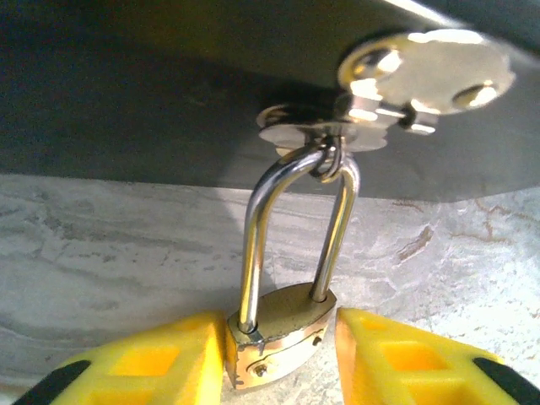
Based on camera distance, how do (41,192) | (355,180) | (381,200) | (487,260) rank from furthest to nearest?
(487,260), (381,200), (41,192), (355,180)

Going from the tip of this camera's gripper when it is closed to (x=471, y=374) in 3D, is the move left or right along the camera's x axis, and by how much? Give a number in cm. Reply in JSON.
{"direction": "right", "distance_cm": 3.3}

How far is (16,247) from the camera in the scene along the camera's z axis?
81mm

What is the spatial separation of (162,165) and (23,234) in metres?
0.04

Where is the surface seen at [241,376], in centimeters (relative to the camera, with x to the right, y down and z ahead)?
(-0.8, 4.4, 8.4)

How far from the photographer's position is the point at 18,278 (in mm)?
80

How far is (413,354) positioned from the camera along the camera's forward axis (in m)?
0.07

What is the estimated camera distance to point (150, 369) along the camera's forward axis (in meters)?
0.07

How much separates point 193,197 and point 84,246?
32 millimetres

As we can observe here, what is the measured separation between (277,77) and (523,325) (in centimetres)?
19.0

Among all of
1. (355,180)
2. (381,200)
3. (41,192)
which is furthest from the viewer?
(381,200)

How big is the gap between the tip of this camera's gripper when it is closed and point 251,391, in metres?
0.03

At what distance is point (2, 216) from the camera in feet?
0.26

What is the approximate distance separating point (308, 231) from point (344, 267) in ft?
0.07

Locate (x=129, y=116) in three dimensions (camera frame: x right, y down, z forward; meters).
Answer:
(-0.023, -0.014, 0.053)

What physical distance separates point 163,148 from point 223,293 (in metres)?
0.05

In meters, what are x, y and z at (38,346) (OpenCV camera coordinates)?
(-0.057, 0.035, 0.079)

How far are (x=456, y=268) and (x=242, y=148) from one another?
0.13m

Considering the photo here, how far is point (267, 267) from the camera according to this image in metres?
0.11

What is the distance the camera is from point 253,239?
0.202ft

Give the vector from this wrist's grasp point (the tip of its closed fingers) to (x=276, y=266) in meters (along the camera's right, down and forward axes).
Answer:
(-0.001, -0.014, 0.018)

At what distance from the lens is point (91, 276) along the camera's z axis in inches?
3.41

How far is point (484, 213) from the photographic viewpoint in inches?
6.48

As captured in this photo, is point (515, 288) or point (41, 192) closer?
point (41, 192)

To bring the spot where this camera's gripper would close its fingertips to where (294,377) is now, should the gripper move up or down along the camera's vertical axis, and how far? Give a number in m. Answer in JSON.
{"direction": "down", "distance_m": 0.022}

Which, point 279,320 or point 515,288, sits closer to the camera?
point 279,320

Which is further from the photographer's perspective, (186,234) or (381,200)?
(381,200)
